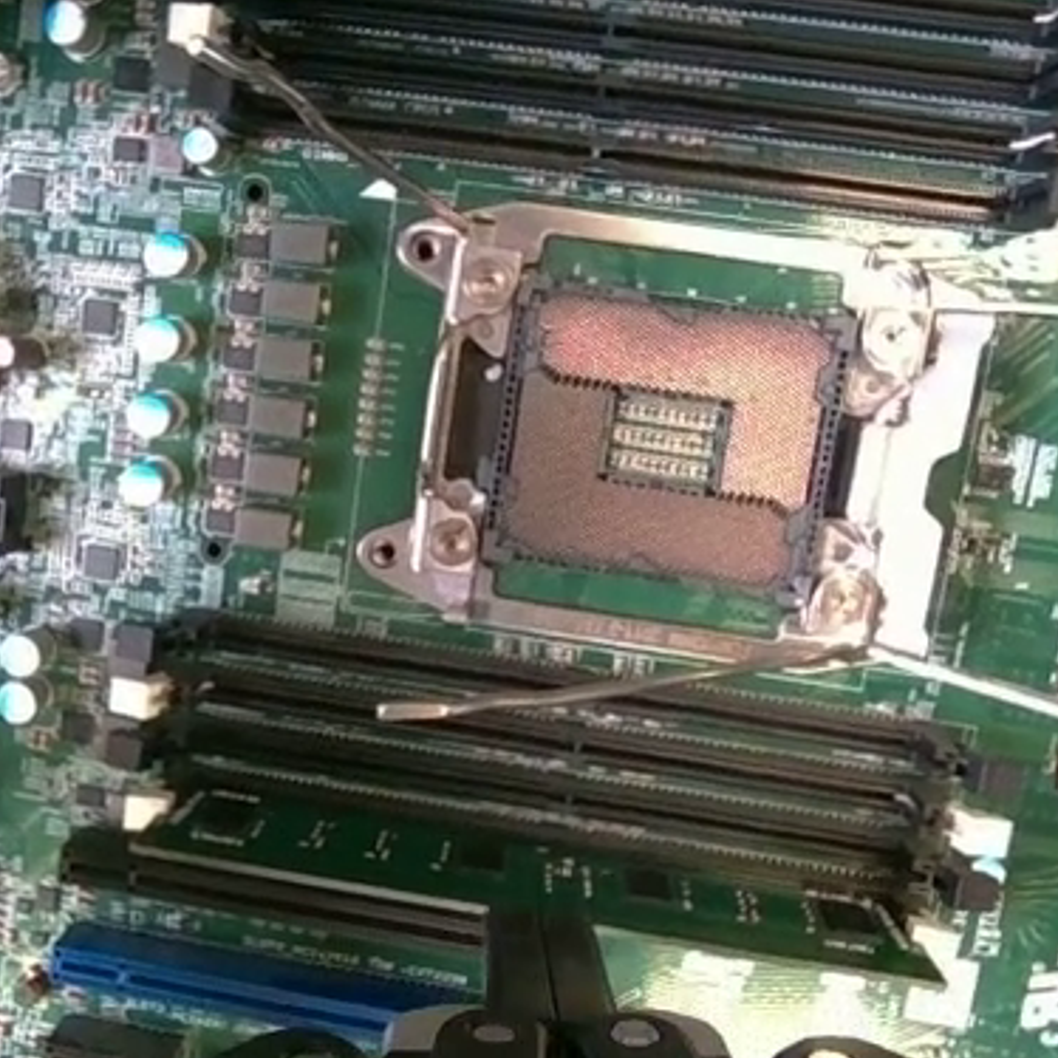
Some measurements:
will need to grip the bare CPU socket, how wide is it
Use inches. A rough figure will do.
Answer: 2 in.
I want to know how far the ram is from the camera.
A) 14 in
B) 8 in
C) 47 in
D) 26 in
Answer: B) 8 in
